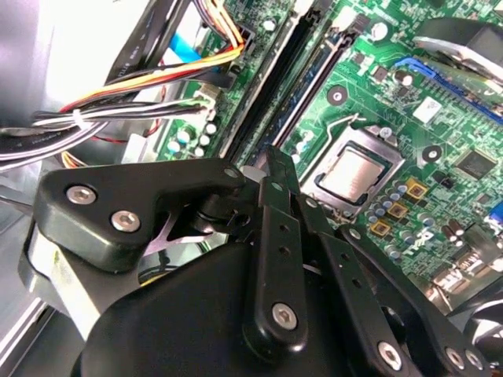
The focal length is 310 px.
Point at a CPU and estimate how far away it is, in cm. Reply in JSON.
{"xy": [354, 168], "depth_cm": 20.0}
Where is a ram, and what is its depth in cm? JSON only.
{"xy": [304, 78], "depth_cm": 17.6}
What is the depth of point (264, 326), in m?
0.061
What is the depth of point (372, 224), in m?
0.223
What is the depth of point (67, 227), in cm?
7.0
